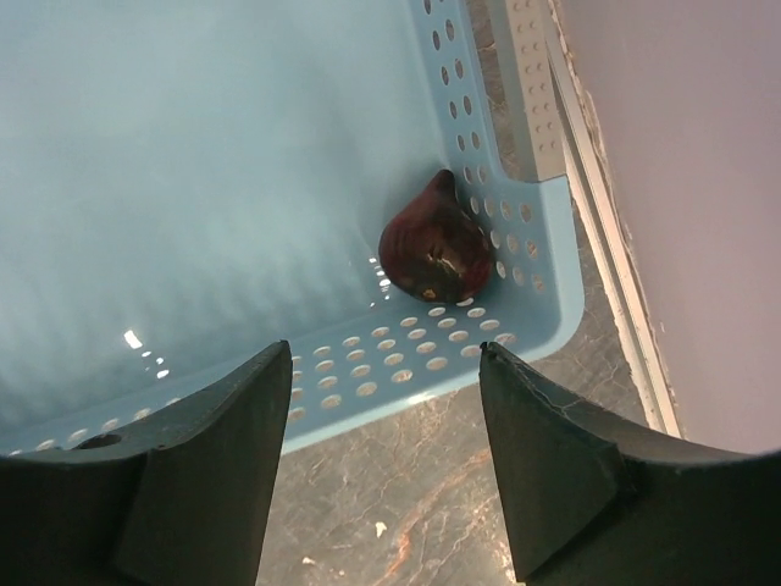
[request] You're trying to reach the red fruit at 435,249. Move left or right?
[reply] Right, that's it.
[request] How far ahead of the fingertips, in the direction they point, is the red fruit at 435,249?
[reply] 64 millimeters more.
